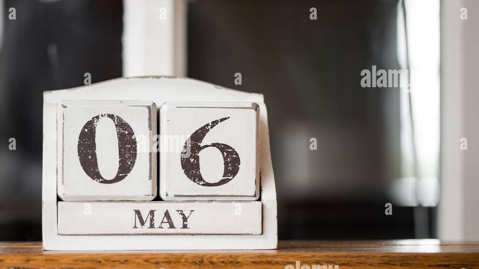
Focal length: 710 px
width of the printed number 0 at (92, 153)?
3.1 cm
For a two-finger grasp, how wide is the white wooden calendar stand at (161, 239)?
12.0 cm
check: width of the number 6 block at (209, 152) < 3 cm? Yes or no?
no
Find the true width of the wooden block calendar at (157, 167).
12.0 cm
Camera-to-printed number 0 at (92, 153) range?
37.2 cm
